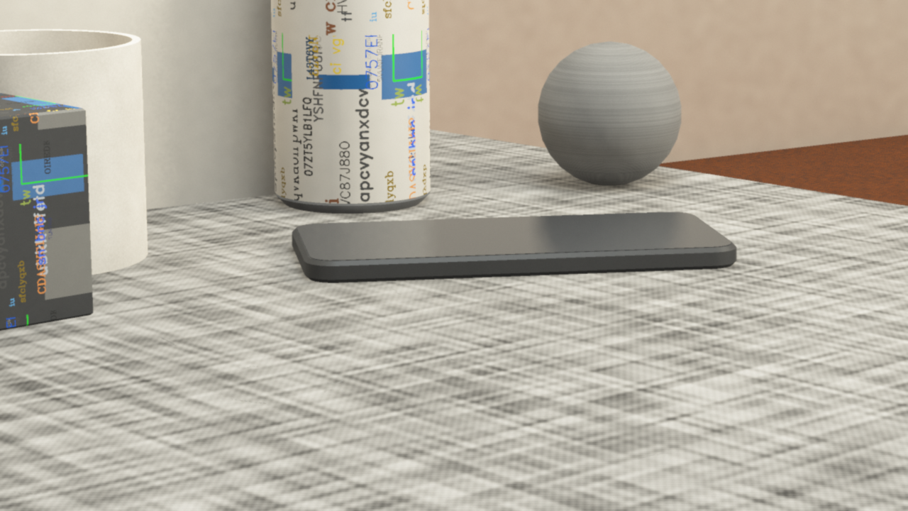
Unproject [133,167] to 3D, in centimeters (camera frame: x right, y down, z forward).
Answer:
(-11.9, -3.2, 87.3)

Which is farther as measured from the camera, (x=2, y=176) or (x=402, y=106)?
(x=402, y=106)

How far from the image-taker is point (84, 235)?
0.79 m

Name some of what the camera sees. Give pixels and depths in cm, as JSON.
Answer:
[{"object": "phone", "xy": [508, 247], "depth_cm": 86.3}]

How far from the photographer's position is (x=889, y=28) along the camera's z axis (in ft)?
17.91

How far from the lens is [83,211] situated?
78.6cm

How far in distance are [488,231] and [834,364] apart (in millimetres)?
205

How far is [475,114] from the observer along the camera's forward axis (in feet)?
15.96

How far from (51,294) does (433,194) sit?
275mm

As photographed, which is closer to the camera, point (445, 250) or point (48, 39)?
point (445, 250)

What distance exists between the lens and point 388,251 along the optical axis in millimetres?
857

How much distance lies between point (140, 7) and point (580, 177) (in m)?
0.21

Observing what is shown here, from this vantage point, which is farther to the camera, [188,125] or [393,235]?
[188,125]

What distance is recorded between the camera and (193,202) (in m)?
1.00

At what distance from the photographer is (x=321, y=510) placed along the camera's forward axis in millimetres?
579

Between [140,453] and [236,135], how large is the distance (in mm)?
396

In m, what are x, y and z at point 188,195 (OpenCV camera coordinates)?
(-0.113, -0.025, 1.002)

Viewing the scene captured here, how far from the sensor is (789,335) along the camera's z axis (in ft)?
2.49
